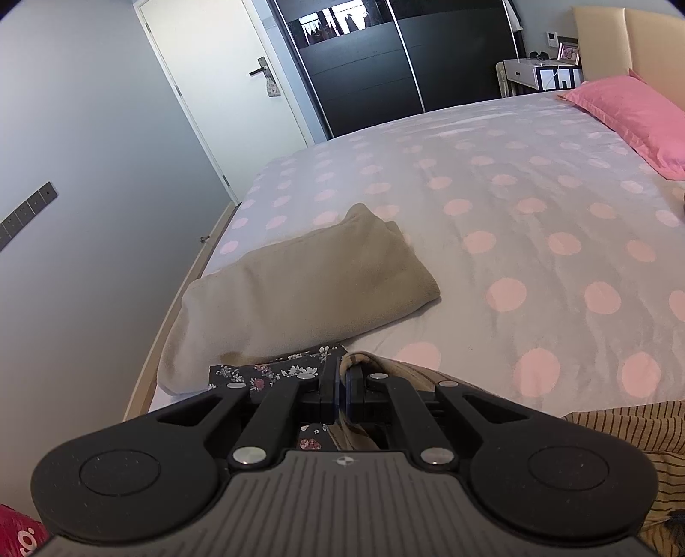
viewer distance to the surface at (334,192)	93.6 centimetres
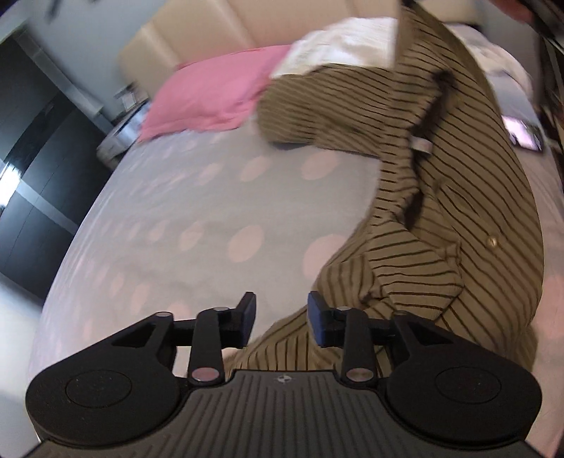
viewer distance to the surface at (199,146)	69.1 centimetres
